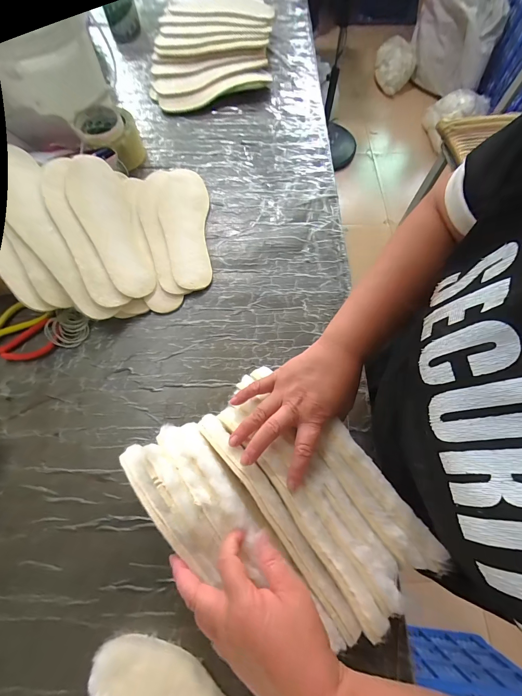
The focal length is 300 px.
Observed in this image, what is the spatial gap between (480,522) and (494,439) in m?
0.052

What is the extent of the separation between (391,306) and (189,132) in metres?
0.585

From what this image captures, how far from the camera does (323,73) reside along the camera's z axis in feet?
4.391

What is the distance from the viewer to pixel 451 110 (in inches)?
65.85

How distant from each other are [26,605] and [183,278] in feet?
1.526

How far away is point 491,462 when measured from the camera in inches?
7.60

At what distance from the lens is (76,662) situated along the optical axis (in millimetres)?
335

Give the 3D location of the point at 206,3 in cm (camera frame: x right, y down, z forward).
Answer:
(-11.6, -73.6, 65.1)

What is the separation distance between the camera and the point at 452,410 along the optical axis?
21.5 centimetres

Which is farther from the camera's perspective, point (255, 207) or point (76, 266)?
point (255, 207)

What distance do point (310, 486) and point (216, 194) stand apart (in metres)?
0.529

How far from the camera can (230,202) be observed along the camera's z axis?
0.577 metres

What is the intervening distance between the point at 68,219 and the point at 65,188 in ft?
0.176

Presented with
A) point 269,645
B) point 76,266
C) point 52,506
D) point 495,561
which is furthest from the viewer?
point 76,266

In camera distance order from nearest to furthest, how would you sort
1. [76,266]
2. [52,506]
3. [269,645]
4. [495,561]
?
[495,561], [269,645], [52,506], [76,266]

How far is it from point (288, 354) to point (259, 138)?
18.71 inches

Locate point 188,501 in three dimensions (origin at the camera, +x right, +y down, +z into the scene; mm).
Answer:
(-73, 156, 309)

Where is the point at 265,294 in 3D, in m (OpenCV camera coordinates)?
(0.007, -0.089, 0.509)

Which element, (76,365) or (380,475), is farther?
(76,365)

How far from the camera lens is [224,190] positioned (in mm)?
589

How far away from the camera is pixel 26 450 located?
0.421 m

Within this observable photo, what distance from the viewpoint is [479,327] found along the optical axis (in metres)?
0.200

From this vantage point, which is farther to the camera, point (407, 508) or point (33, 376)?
point (33, 376)
